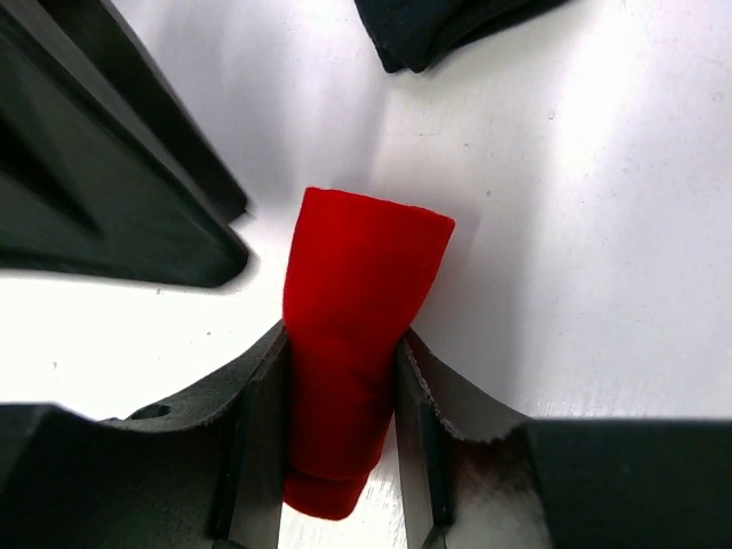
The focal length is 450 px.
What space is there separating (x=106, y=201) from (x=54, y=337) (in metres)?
0.148

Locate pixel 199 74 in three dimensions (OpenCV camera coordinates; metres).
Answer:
(-0.072, -0.089, 0.195)

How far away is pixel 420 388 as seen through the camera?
0.091 metres

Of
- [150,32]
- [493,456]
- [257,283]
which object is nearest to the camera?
[493,456]

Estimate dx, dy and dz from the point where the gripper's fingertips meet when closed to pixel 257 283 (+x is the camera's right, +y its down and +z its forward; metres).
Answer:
(-0.036, -0.015, 0.027)

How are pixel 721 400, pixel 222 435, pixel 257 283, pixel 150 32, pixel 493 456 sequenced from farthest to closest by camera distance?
pixel 150 32
pixel 257 283
pixel 721 400
pixel 222 435
pixel 493 456

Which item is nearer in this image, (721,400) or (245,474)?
(245,474)

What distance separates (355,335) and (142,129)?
7.1 cm

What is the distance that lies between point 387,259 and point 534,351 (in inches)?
2.38

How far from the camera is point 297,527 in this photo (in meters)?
0.161

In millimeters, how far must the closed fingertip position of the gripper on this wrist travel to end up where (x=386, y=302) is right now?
33

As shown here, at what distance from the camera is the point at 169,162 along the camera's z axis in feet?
0.327

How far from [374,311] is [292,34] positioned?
129 mm

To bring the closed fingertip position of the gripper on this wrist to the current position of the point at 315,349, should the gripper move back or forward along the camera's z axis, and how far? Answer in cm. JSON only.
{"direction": "back", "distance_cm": 2.6}

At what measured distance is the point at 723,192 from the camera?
0.130 meters

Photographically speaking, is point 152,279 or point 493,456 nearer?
point 493,456

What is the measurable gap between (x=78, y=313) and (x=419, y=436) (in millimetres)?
188

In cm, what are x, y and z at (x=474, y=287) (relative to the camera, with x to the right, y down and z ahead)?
(3.7, 0.3, 15.0)

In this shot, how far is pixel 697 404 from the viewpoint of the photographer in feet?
0.417

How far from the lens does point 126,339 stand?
194mm

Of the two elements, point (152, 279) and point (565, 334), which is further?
point (565, 334)

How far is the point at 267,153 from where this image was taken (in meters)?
0.181

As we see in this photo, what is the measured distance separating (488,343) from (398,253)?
0.050 m

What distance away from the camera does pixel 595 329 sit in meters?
0.137

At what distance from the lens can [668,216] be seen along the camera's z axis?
13.4cm

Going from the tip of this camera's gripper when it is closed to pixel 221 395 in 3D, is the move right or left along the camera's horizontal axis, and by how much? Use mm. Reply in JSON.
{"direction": "left", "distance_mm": 21}

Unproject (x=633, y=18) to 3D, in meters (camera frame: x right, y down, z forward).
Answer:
(0.087, -0.083, 0.143)
